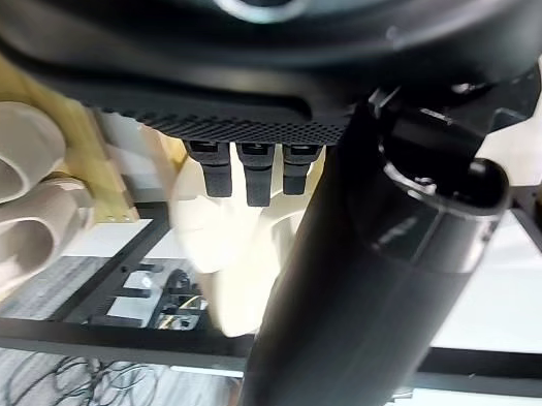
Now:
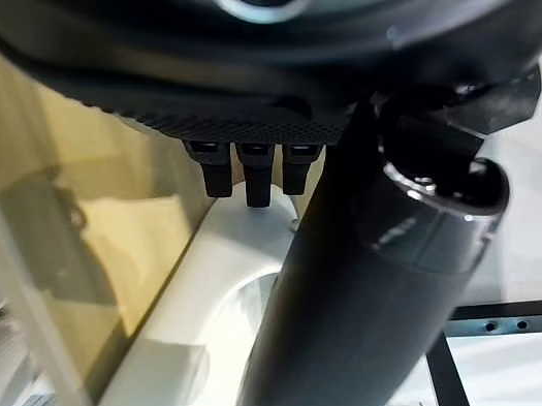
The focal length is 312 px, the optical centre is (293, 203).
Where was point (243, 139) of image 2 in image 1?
on the gripper
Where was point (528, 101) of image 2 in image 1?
on the gripper
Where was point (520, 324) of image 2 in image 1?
hidden
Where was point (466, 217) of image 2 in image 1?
on the gripper
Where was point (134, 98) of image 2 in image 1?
on the gripper
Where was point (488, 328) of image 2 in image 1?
hidden
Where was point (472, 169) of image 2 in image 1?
on the gripper
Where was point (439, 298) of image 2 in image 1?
on the gripper
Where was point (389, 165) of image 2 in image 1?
on the gripper
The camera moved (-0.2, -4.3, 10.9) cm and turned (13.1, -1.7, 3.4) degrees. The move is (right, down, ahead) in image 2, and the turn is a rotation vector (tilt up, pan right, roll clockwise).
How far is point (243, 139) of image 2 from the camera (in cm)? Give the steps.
Same point in image 1: it moves with the camera, so can't triangulate
Estimated depth ~ 8.6 cm
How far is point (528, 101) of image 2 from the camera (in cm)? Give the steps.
Same point in image 1: it moves with the camera, so can't triangulate
Estimated depth ~ 6.5 cm
